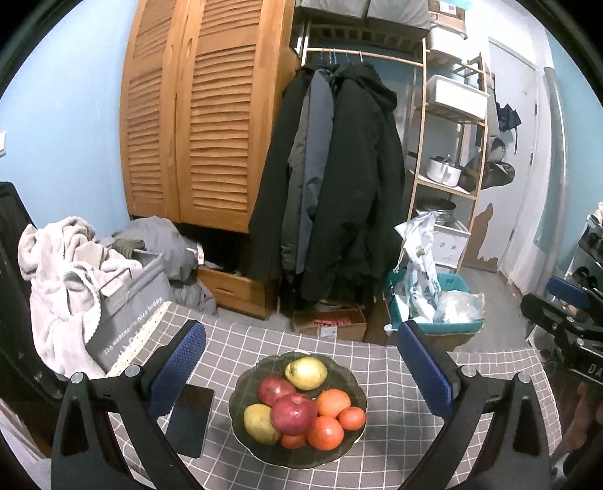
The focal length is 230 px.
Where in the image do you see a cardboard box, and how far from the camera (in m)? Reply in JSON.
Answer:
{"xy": [328, 324], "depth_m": 0.904}

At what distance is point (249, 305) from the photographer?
979 millimetres

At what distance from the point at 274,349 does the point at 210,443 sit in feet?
0.834

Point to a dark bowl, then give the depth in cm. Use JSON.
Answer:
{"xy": [241, 385], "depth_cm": 36.5}

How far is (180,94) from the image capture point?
1.981ft

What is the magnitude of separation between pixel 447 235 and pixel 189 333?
926 mm

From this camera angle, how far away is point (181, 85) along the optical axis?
1.920 feet

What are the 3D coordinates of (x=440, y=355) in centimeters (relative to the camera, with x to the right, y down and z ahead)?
(5.6, 4.0, 7.3)

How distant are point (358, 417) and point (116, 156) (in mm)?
1308

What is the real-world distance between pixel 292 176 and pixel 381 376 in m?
0.544

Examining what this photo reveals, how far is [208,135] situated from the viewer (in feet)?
2.200

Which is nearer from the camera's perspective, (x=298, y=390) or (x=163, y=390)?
(x=163, y=390)

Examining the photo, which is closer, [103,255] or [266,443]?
[266,443]

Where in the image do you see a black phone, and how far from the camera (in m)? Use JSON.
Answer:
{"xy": [189, 422], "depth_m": 0.303}

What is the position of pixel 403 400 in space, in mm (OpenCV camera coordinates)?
(210, 296, 367)

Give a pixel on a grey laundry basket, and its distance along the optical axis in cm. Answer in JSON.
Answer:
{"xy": [128, 313], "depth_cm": 42.6}

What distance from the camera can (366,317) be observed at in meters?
0.902

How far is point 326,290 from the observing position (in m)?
0.711

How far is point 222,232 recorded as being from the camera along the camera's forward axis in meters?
1.061

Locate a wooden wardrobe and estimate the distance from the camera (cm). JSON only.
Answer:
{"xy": [196, 124], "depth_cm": 65.8}

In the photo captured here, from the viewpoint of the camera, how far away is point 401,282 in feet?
2.658

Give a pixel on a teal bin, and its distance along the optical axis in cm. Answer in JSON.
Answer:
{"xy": [449, 298], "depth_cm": 64.3}
